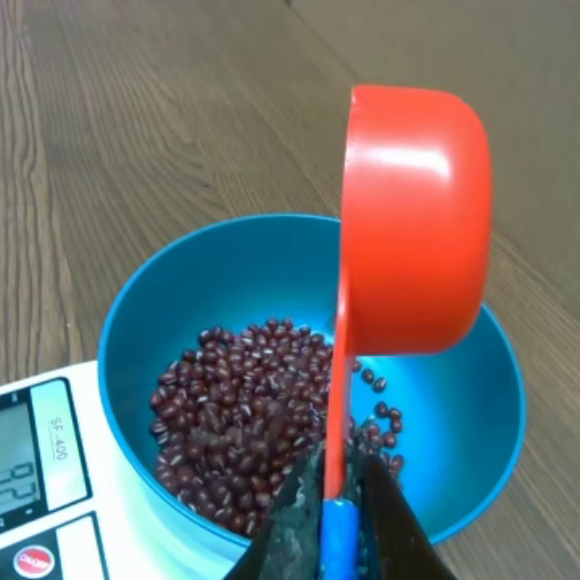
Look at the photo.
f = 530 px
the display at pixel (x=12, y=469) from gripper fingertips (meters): 0.21
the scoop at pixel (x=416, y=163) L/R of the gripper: right
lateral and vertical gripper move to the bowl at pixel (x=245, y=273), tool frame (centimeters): left: 6 / down: 3
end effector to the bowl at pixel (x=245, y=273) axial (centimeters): 17
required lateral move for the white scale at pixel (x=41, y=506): left
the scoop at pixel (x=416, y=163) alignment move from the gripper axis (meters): right: 0.01 / up: 0.05
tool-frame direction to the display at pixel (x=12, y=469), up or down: down
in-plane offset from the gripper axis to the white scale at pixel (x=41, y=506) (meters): left: 0.13 / down: 0.10
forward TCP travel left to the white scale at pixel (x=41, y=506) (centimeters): 9
